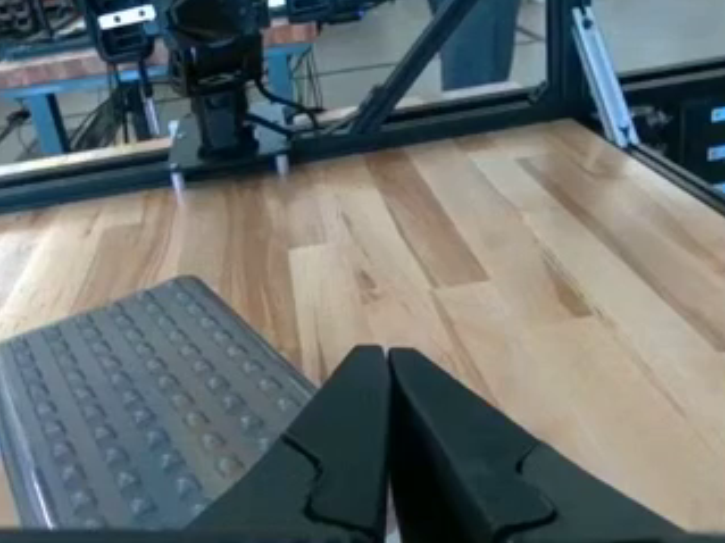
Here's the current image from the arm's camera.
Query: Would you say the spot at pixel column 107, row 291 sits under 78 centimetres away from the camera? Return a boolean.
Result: True
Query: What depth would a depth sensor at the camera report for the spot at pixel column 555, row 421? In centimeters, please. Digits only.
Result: 36.6
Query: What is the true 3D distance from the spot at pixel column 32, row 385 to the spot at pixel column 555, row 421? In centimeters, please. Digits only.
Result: 25.0
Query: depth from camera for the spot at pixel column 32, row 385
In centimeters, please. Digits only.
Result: 33.4
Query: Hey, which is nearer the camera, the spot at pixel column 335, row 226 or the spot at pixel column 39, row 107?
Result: spot at pixel column 335, row 226
